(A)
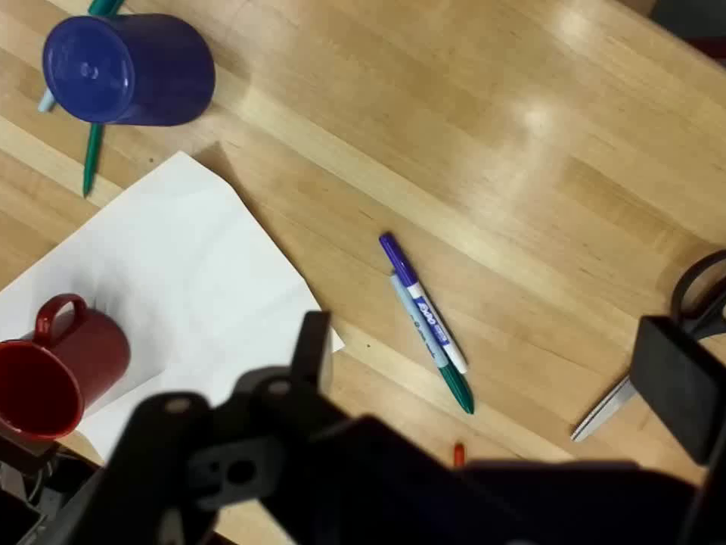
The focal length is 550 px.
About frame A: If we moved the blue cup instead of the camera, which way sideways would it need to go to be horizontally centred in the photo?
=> right
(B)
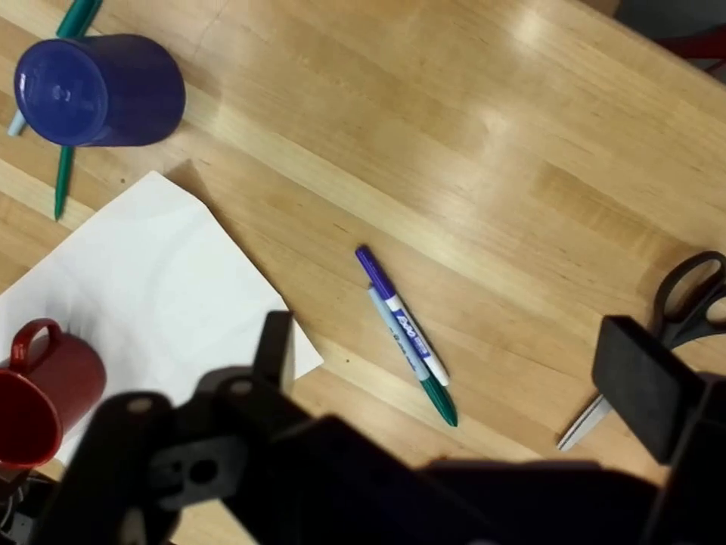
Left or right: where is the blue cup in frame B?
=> left
